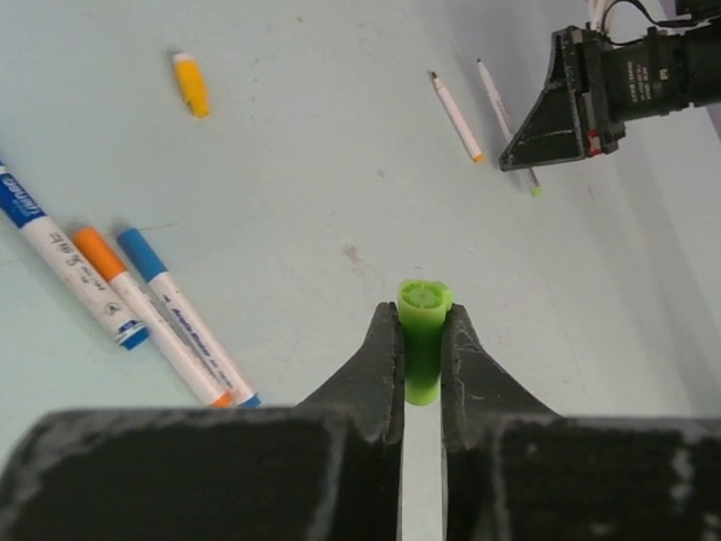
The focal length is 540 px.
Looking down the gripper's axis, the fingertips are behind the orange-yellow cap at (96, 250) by 9.9 centimeters.
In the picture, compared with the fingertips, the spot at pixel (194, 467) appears lower.
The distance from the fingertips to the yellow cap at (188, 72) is 27.4 centimeters.
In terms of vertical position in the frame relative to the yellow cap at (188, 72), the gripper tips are further down.
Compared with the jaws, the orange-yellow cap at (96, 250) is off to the left.
